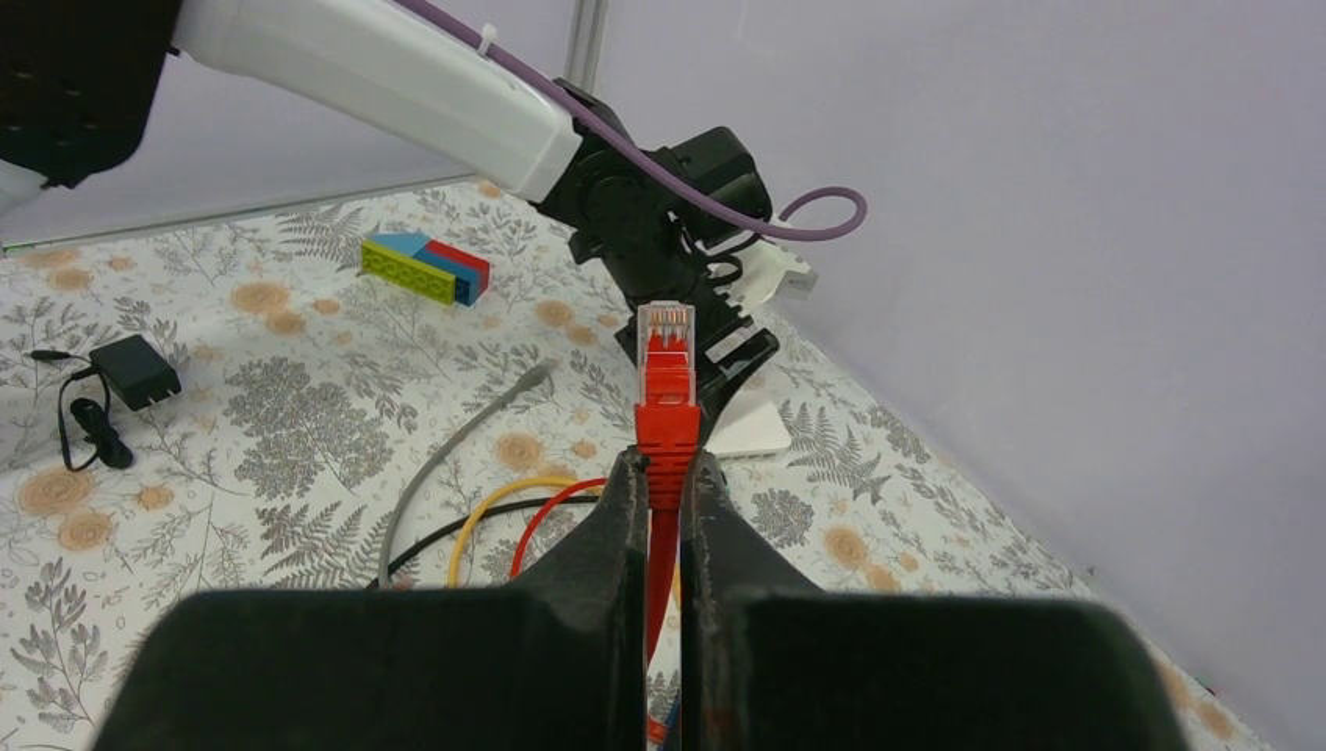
Which is closest to the camera between the flowered table cover at (338, 371) and the small black adapter at (139, 376)?
Options: the small black adapter | the flowered table cover
Answer:
the small black adapter
How much does the small black adapter at (139, 376) measure along its longest side?
Options: 20.7 cm | 2.8 cm | 10.7 cm | 5.5 cm
Answer:
5.5 cm
Q: distance between the flowered table cover at (338, 371) and the small black adapter at (139, 376)?
Options: 59.7 cm | 13.4 cm | 28.3 cm
Answer:
13.4 cm
